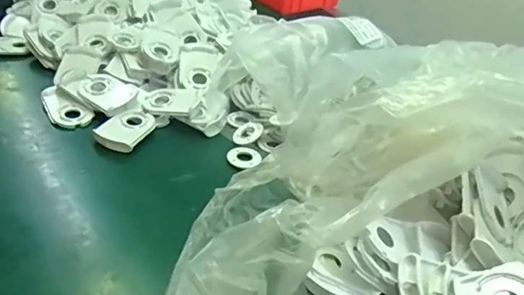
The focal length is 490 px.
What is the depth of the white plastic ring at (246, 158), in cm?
66.5
